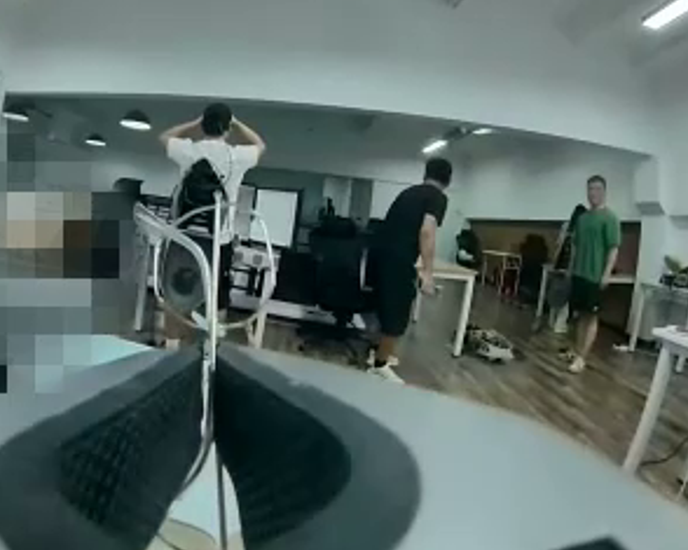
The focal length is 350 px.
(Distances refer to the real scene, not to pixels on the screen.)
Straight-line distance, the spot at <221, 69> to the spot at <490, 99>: 2.80 m.
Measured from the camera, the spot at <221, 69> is 3.01 m away.
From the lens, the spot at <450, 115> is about 3.43 m away.
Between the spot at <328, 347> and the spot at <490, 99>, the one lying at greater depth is the spot at <490, 99>.
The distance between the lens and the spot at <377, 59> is 3.22 m.
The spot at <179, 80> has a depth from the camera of 2.97 m.
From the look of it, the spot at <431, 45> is 3.27 m from the camera.
